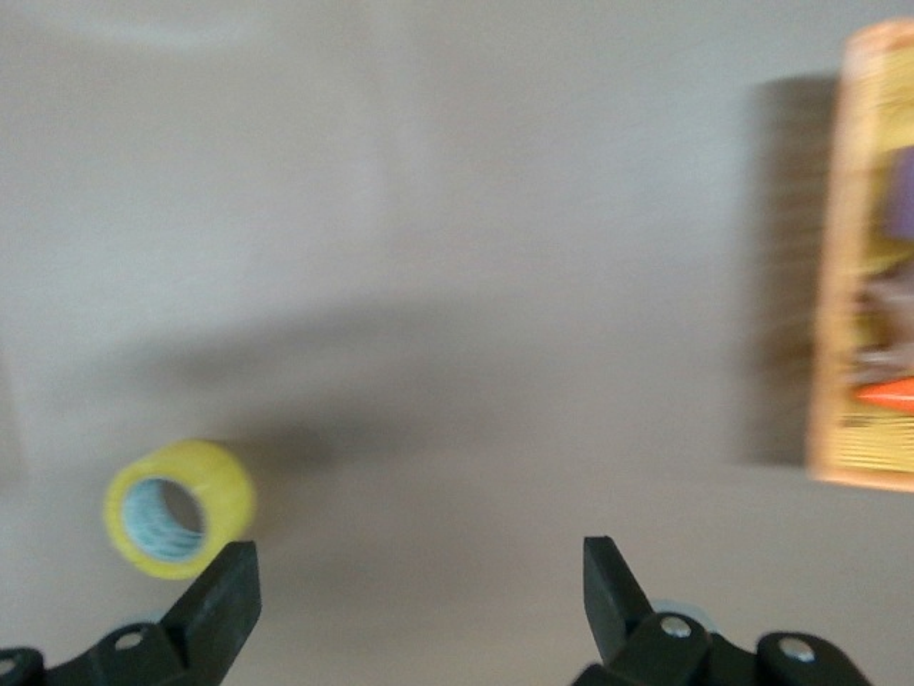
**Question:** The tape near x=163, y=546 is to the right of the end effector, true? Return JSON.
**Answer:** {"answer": false}

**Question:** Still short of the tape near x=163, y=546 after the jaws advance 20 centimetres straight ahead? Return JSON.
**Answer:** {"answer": true}

